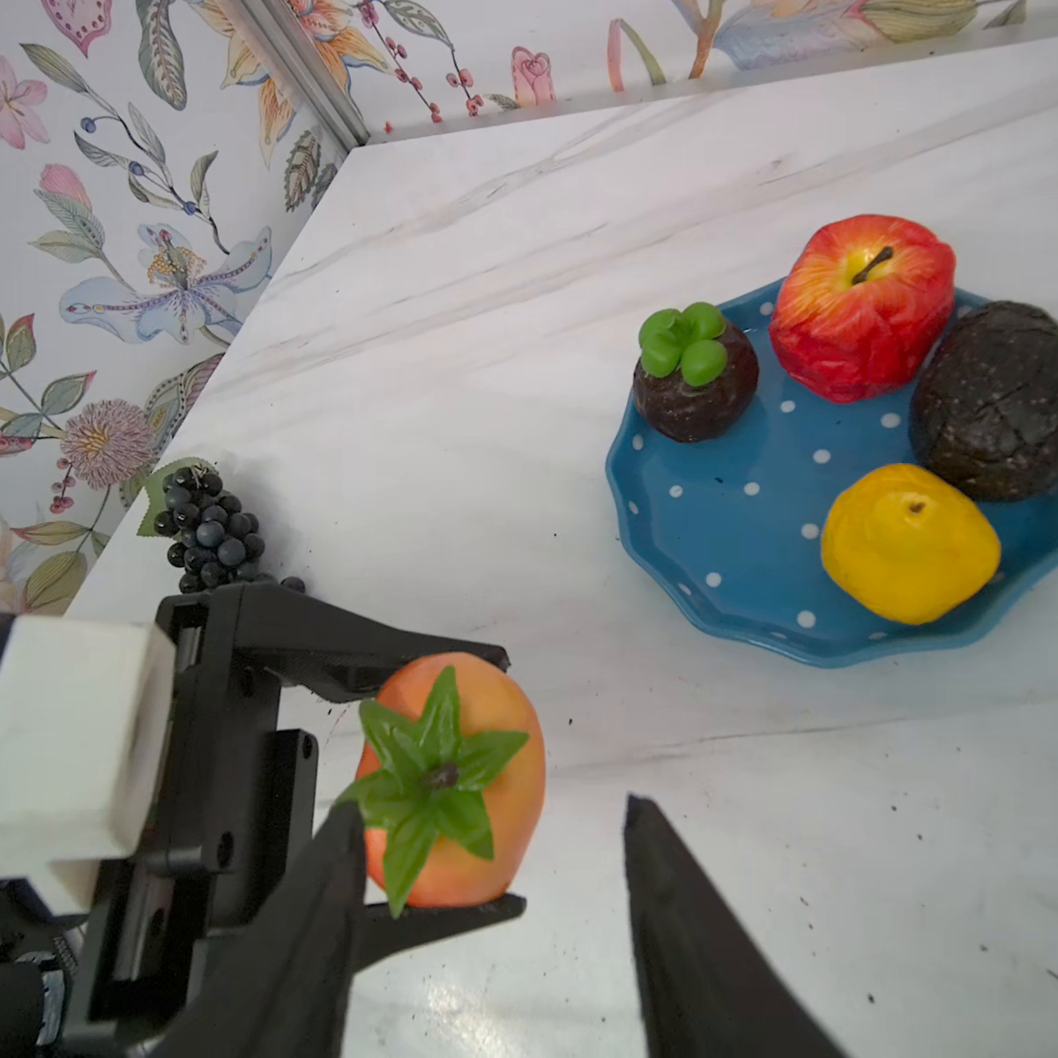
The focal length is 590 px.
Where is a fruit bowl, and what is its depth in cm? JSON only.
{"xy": [726, 501], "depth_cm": 30.7}
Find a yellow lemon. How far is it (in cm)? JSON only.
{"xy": [909, 538], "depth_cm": 21.5}
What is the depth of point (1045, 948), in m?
0.201
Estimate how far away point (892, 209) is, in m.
0.344
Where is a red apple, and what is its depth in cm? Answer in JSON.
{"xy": [868, 292], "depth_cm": 24.6}
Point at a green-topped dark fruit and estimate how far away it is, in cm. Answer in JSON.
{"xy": [697, 368], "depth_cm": 28.1}
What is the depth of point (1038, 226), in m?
0.301
